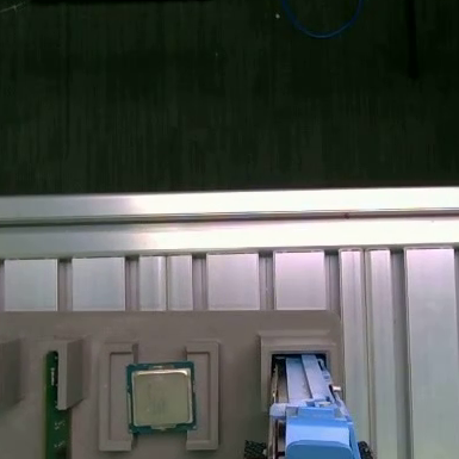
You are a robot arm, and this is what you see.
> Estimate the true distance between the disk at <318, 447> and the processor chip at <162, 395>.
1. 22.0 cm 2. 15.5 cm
2
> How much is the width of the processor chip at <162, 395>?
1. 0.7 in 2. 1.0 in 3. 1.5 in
3
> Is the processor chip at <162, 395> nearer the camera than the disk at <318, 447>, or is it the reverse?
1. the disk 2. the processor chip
1
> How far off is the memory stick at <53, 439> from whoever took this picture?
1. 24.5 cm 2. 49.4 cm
1
